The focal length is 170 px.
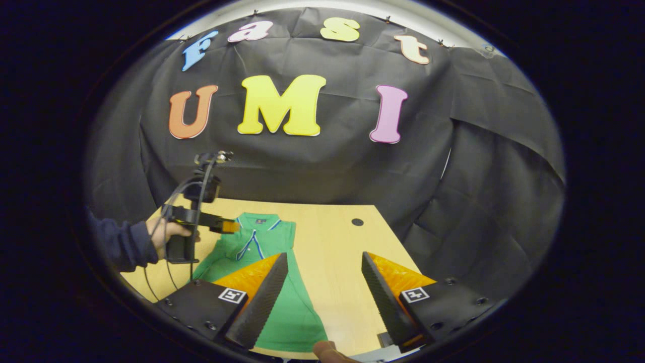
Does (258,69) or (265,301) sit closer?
(265,301)

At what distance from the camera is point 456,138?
64.4cm

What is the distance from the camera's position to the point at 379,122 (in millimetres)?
635

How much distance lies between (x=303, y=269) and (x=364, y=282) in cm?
18.0

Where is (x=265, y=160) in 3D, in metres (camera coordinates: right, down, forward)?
(-0.250, -0.124, 0.661)

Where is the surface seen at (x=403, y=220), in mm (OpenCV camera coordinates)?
(488, 238, 893)

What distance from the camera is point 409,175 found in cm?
76.1

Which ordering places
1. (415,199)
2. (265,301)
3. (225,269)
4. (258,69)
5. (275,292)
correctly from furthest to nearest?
1. (415,199)
2. (258,69)
3. (225,269)
4. (275,292)
5. (265,301)

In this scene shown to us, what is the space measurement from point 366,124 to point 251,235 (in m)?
0.671

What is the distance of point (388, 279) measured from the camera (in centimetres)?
9.2

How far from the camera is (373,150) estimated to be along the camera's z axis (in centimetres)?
69.2

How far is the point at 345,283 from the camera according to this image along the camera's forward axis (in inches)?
14.43

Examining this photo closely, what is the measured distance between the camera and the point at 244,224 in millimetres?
545

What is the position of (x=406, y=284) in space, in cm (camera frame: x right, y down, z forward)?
(5.6, 7.5, 7.9)

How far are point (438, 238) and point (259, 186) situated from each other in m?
1.045

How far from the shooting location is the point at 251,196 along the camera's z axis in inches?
28.66

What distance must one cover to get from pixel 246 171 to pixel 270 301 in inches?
26.87

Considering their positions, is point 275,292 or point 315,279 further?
point 315,279

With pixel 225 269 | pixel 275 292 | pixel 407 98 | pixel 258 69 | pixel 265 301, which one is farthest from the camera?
pixel 407 98

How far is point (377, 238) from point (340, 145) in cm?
45.5

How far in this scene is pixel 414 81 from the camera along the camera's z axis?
55.9 cm

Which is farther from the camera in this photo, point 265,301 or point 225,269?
point 225,269

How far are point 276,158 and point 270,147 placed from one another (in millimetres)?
58
